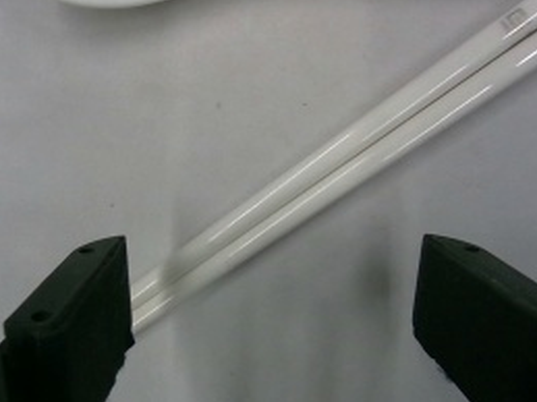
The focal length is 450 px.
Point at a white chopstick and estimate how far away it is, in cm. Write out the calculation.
Location: (309, 206)
Opposite edges: (370, 116), (397, 158)
Span in the image = sqrt((397 - 370)**2 + (158 - 116)**2) = 50 px
Actual span ~ 1.3 cm
Depth = focal length * actual span / span in the image = 450 * 1.3 / 50 = 11.7 cm
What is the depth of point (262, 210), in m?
0.121
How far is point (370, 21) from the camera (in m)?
0.113
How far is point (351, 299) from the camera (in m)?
0.120
